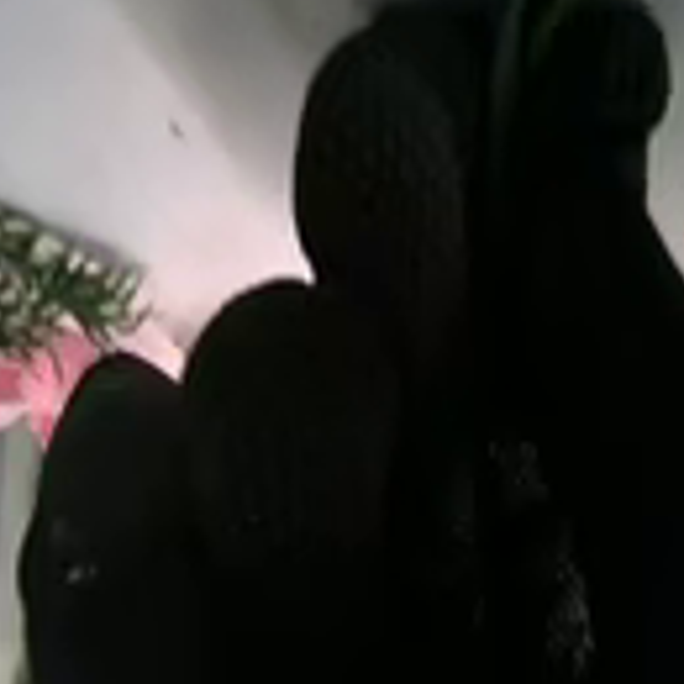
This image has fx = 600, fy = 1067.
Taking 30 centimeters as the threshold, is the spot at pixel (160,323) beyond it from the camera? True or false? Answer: false
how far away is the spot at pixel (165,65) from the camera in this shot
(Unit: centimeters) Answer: Around 11.3 centimeters.
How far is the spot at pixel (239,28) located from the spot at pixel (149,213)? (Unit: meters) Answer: Best guess: 0.064 meters.
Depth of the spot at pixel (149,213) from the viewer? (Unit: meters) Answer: Estimated at 0.157 meters.
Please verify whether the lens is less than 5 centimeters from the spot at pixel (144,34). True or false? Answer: false
